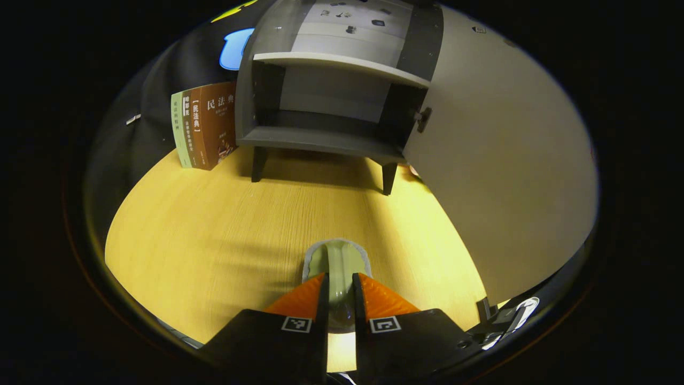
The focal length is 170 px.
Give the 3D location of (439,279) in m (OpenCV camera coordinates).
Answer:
(0.196, 0.178, 0.262)

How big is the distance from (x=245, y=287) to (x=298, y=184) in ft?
0.897

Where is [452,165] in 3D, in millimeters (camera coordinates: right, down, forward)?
(164, -56, 206)

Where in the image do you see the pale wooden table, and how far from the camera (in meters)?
(214, 230), 0.251 meters

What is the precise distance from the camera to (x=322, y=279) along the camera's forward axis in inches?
4.89

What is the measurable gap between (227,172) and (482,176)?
518 mm

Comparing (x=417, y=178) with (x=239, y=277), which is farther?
(x=417, y=178)

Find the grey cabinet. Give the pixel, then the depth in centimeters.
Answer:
[326,96], 46.4 centimeters

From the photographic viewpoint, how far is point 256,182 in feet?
1.205

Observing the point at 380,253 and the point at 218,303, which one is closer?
the point at 218,303

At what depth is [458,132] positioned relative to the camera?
190mm

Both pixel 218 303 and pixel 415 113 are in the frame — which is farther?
pixel 415 113

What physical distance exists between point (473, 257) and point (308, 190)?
0.344m

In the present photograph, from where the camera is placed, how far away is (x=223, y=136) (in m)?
0.381

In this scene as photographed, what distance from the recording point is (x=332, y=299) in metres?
0.111

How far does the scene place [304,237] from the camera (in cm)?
28.9

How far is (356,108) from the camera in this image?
1.634ft

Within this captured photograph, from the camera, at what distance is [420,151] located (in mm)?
282

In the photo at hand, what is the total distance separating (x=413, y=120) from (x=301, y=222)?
333 mm
